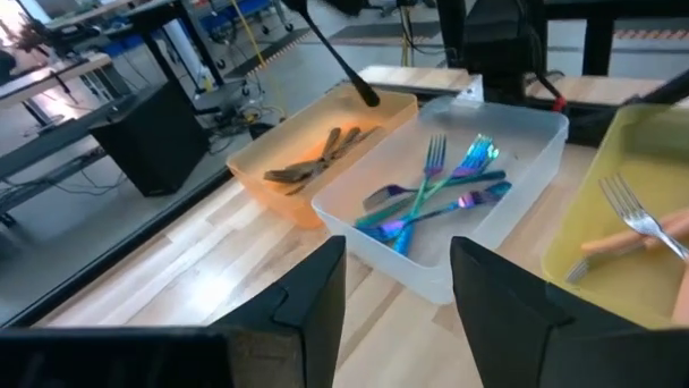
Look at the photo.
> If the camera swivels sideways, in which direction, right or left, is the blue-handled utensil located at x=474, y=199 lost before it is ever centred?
Left.
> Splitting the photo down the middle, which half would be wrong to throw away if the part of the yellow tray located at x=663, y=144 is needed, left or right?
Right.
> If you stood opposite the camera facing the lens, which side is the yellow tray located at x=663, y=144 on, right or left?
Left.
